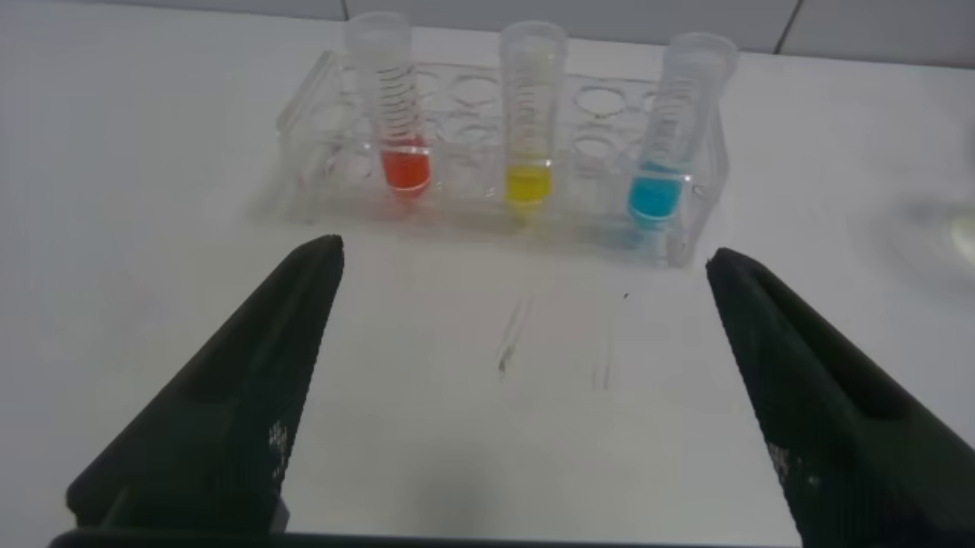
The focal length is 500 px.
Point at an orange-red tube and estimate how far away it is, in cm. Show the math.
Position in the image: (392, 107)
Edge pixels: (363, 111), (419, 100)
Apparent span = sqrt((419 - 363)**2 + (111 - 100)**2) = 57 px
Real span ~ 3.0 cm
Distance from the camera = focal length * real span / apparent span = 500 * 3.0 / 57 = 26.3 cm
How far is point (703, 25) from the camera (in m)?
0.428
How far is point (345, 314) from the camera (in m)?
0.279
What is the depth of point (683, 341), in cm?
26.7
